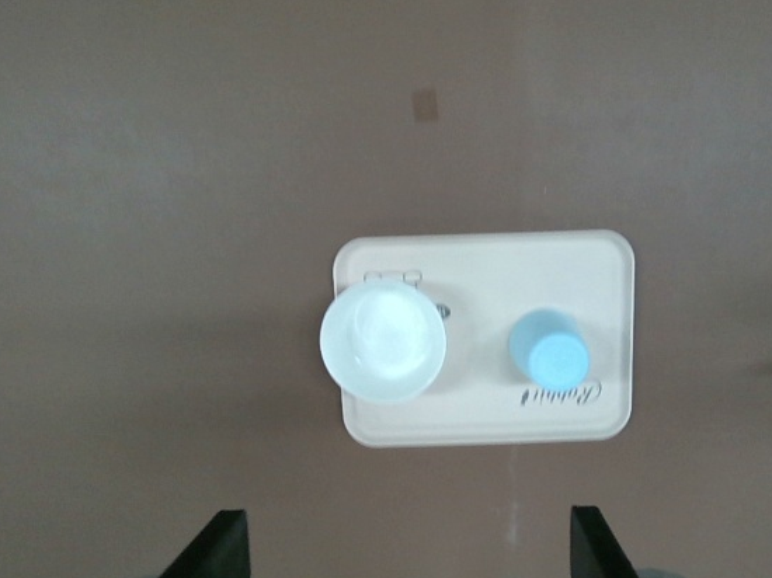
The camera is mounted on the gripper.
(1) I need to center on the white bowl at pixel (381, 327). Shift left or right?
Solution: Left.
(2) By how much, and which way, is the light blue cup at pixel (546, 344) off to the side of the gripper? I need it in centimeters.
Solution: 10 centimeters right.
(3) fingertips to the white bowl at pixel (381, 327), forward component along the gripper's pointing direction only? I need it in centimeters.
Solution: ~39 centimeters.
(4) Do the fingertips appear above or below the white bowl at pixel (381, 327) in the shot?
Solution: Below.
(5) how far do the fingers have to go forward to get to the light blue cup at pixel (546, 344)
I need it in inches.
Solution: ~12 inches.
